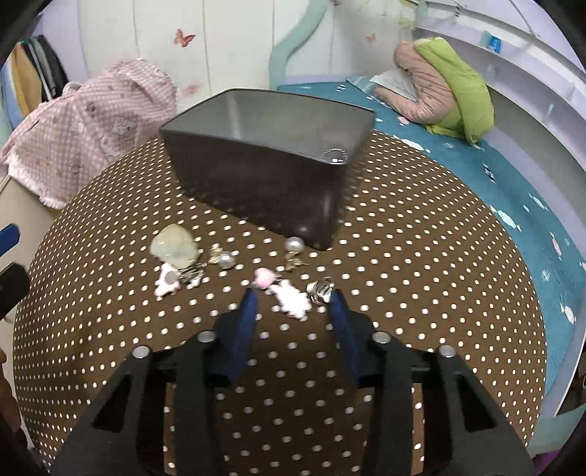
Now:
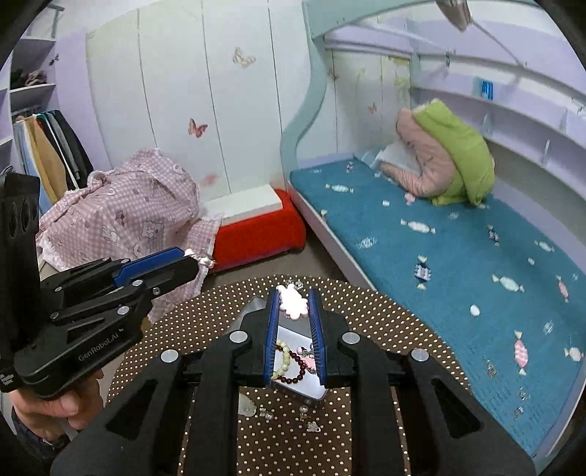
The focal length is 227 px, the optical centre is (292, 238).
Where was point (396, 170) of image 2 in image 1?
[391, 93]
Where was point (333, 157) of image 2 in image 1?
[324, 78]
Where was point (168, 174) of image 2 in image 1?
[148, 78]
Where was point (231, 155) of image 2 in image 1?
[217, 65]
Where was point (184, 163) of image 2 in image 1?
[165, 69]
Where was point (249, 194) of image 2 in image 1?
hidden
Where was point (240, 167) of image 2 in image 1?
[224, 78]
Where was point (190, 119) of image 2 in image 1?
[177, 30]
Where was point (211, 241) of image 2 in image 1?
hidden
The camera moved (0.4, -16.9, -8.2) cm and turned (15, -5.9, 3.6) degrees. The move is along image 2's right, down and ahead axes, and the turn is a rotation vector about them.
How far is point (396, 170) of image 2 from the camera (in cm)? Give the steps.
Same point in image 1: (391, 93)
Lens distortion: too large to triangulate
Depth by eye: about 121.6 cm
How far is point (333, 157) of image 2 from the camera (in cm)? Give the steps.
Same point in image 1: (324, 78)
Lens distortion: too large to triangulate
Depth by eye: about 156.6 cm
